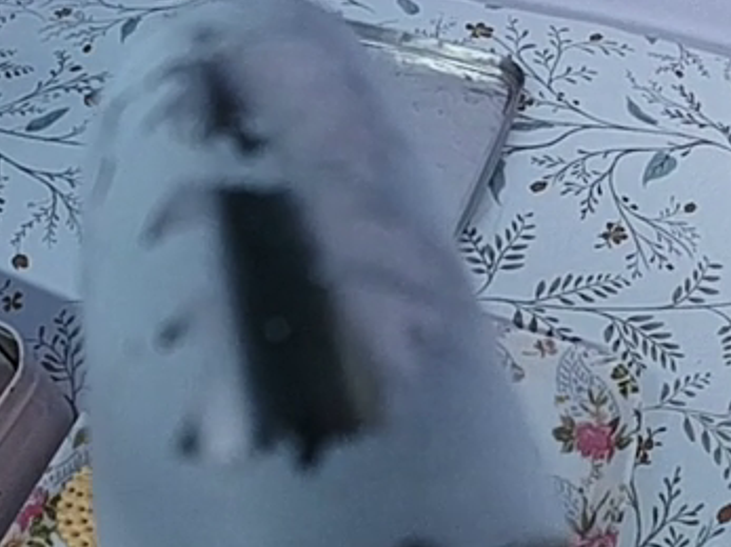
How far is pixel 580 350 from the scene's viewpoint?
0.957 ft

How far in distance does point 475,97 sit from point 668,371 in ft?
0.629

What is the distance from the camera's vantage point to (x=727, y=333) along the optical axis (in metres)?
0.310

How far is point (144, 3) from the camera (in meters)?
0.490

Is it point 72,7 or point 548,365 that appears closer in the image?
point 548,365

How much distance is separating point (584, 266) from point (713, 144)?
0.431 ft

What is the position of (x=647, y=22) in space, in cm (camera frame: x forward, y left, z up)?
(47.5, -21.0, 17.6)

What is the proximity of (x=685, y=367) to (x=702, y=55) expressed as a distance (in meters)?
0.245

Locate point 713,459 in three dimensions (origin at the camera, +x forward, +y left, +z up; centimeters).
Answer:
(27.3, -14.7, -7.8)

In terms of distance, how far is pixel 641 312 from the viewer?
31.9 cm

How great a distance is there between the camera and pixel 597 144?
385mm

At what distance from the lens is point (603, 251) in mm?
340

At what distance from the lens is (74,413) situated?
29.1 centimetres

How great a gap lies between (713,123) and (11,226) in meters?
0.411

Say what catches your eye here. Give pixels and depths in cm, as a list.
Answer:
- flowered mat (593, 453): 27.5 cm

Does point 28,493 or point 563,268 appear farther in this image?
point 563,268

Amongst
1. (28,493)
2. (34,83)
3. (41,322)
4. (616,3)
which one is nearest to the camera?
(28,493)

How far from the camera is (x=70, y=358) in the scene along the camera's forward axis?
30.8cm
